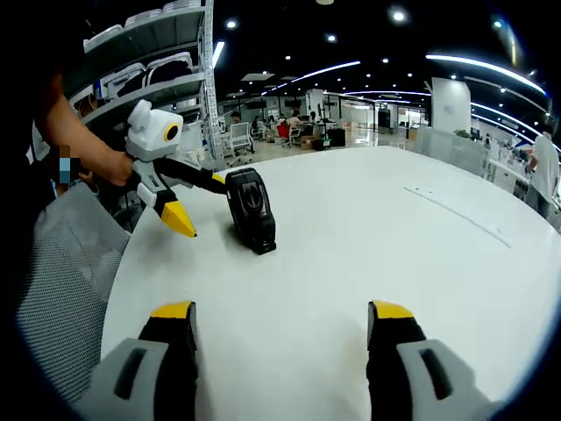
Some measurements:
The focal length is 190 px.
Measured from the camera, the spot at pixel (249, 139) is three hundred fifty-nine centimetres away.
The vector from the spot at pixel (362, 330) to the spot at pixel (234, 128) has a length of three hundred eighty-two centimetres.
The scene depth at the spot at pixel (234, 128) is three hundred thirty centimetres.
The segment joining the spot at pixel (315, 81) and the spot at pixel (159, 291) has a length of six hundred sixty-eight centimetres.
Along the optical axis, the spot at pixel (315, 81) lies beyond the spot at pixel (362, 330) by four hundred seventy-nine centimetres.
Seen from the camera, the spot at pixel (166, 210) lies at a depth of eighteen centimetres.
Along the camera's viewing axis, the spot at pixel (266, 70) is four hundred two centimetres out.
